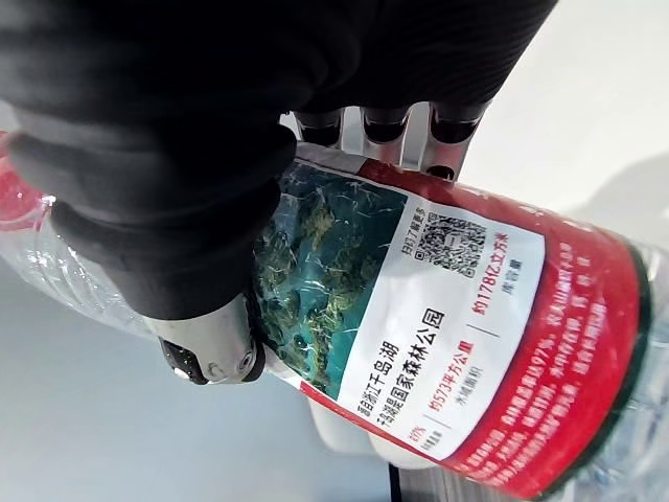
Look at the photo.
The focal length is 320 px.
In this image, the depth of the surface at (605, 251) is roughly 7.8 centimeters.
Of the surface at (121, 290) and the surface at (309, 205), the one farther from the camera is the surface at (309, 205).
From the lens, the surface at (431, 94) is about 7.7 centimeters away.
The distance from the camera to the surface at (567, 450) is 7.1 centimeters.
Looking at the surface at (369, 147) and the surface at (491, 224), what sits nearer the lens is the surface at (491, 224).
